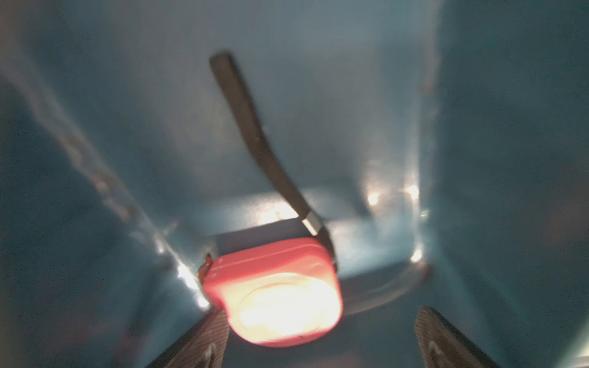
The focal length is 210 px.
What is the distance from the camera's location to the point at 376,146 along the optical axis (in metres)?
0.099

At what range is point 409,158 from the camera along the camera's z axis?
10.3 centimetres

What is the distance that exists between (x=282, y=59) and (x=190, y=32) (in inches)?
1.27

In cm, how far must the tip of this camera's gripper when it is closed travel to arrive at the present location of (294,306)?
1.1

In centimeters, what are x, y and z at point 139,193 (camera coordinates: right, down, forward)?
(-7.7, 0.1, 9.5)

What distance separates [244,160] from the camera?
9.6 centimetres

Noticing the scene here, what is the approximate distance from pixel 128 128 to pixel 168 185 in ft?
0.085

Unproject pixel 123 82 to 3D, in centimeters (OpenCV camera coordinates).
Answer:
(-6.8, -3.8, 7.6)

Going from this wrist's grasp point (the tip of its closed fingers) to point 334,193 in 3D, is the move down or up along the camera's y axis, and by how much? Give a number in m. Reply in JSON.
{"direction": "up", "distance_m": 0.050}

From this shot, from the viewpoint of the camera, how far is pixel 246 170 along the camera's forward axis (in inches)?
3.84

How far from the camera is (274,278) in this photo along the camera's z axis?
97 mm

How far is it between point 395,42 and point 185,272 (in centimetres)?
14.5

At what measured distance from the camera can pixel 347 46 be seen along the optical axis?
0.255ft

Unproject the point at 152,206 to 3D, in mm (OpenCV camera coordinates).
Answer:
(-74, 7, 99)

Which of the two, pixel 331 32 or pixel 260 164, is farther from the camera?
pixel 260 164

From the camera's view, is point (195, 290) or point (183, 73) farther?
point (195, 290)

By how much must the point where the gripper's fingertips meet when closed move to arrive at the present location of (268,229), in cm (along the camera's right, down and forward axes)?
(-2.0, -3.1, 1.7)

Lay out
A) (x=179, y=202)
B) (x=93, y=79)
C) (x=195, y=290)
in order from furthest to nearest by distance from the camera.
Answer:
(x=195, y=290) → (x=179, y=202) → (x=93, y=79)

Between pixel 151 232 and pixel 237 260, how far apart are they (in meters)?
0.044

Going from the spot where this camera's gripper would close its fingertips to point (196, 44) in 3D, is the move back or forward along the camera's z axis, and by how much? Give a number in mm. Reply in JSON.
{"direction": "back", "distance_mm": 22}

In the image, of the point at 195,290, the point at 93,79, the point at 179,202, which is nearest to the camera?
the point at 93,79

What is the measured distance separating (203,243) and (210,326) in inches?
1.69

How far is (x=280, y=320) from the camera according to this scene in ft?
0.348

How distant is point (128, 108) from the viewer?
8.0cm

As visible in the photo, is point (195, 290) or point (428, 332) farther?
point (195, 290)

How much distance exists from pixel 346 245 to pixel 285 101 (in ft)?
0.270

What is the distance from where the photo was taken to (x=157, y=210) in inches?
3.95
